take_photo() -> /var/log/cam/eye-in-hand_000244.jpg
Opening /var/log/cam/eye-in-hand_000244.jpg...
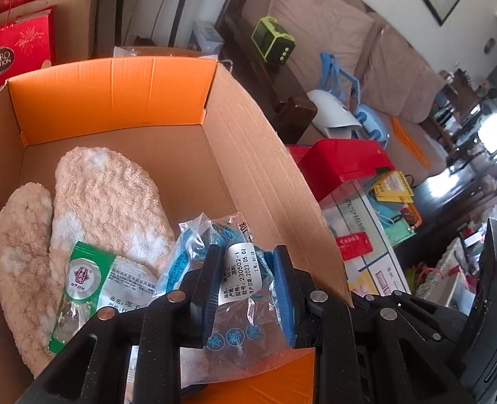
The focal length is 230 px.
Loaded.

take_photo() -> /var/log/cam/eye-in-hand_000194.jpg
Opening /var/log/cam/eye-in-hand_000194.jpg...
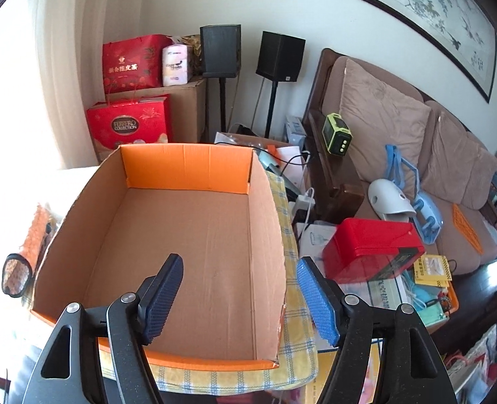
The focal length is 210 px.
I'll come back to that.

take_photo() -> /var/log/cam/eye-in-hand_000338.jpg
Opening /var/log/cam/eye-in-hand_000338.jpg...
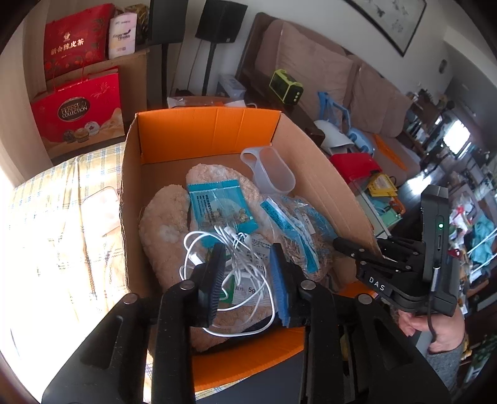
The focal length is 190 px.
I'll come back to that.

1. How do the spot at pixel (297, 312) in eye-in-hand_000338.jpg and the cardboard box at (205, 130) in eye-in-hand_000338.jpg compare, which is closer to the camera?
the spot at pixel (297, 312) in eye-in-hand_000338.jpg
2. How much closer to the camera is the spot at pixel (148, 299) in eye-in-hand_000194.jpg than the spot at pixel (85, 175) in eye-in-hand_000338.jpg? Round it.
6 in
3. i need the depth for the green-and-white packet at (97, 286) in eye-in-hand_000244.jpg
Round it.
5 in
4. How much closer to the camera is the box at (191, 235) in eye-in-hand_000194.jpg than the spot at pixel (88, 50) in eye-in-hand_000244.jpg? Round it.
5 in
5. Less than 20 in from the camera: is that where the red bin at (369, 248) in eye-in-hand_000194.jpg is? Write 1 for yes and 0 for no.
1
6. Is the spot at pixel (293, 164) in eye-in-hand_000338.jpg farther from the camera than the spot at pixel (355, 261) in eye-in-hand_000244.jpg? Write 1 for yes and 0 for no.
0
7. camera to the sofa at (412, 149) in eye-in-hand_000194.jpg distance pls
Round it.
29 in
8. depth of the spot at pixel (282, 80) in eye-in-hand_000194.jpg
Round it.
30 in
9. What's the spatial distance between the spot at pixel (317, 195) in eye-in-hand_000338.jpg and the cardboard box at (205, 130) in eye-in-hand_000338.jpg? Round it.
8 in
